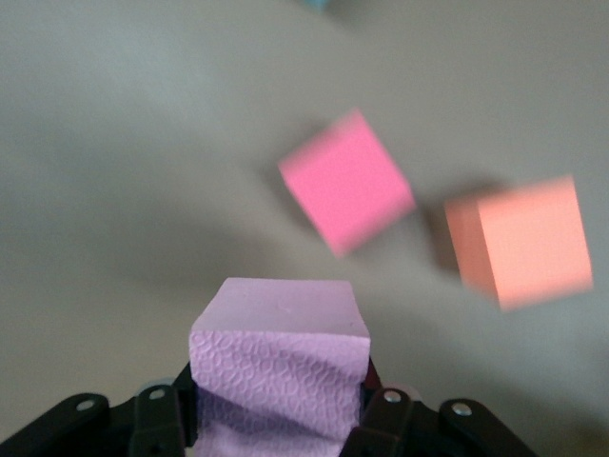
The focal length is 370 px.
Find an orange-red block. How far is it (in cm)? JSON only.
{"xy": [524, 243], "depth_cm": 21.8}
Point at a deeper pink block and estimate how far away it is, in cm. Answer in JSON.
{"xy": [347, 181], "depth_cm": 22.4}
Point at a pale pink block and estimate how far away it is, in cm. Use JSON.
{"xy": [280, 348], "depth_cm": 11.7}
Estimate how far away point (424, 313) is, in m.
0.292
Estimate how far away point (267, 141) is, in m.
0.282
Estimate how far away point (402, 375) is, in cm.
29.7
